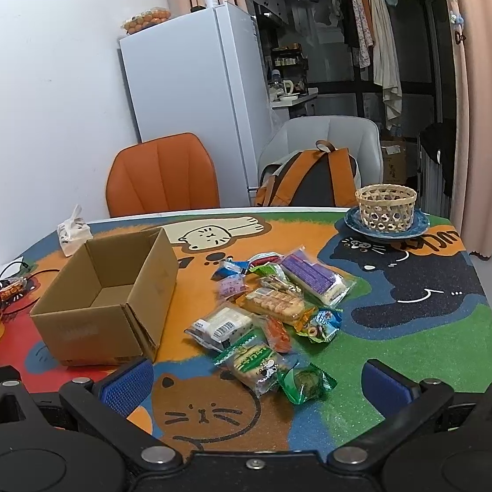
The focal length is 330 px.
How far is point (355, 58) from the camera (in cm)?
221.1
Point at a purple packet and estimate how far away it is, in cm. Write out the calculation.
Position in the image: (314, 276)
Edge pixels: (304, 288), (323, 265)
Apparent size = sqrt((323 - 304)^2 + (288 - 265)^2) = 30 px
Real size ≈ 4.3 cm
Distance = focal length * real size / apparent size = 330 * 4.3 / 30 = 47.3 cm
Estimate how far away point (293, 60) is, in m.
2.674
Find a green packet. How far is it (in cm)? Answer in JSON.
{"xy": [306, 382], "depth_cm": 30.1}
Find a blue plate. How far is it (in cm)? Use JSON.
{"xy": [387, 235], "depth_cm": 51.7}
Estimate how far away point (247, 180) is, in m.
1.383
